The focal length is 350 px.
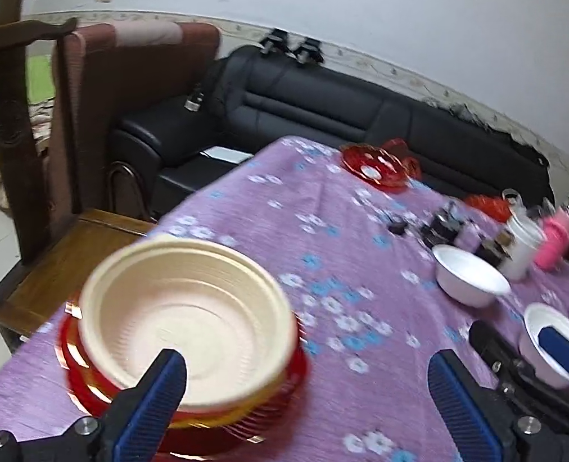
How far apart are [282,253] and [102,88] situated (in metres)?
1.131

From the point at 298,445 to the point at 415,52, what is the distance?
1823 mm

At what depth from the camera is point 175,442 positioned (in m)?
0.179

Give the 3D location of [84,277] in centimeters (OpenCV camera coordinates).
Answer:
(-44.2, 9.5, 66.5)

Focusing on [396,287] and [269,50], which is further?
[269,50]

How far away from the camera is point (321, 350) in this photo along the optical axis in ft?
1.098

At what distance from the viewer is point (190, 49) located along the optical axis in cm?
151.2

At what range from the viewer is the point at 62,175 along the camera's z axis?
1.211 metres

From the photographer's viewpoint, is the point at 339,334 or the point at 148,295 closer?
the point at 148,295

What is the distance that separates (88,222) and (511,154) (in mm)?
1790

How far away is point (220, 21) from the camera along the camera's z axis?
1.717 m

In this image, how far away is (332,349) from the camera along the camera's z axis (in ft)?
1.114

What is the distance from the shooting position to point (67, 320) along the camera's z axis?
0.221m

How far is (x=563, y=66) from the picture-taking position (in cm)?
126.1

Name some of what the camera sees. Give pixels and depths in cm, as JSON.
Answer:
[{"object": "cream bowl", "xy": [185, 311], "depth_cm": 27.0}, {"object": "red plates", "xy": [275, 398], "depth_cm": 21.6}]

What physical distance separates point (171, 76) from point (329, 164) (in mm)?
1143

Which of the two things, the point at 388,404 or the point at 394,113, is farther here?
the point at 394,113

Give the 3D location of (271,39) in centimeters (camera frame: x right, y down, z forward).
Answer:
(-8.1, -98.1, 157.6)
